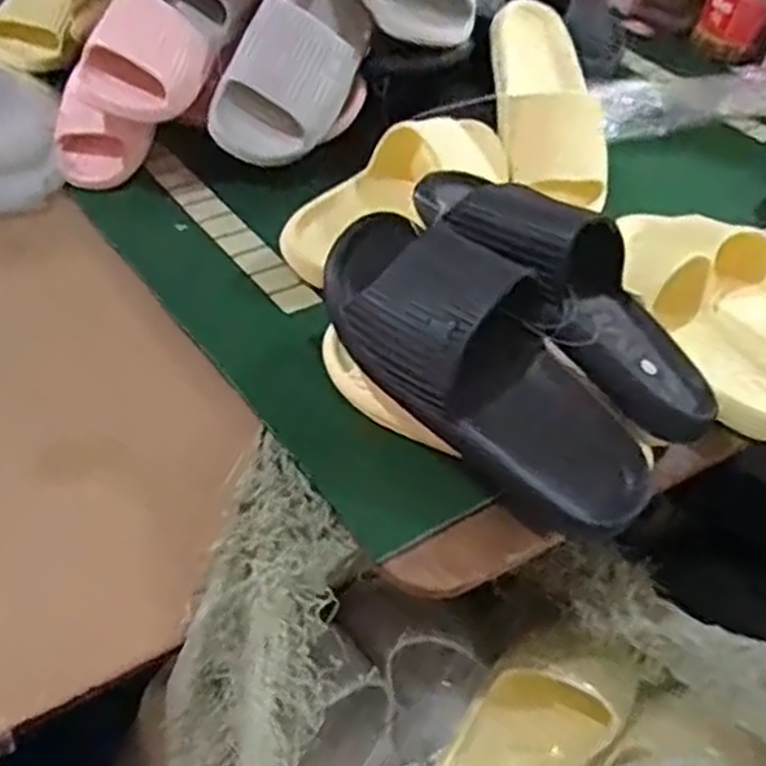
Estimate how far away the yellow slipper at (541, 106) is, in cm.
81.9
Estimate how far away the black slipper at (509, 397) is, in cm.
55.1
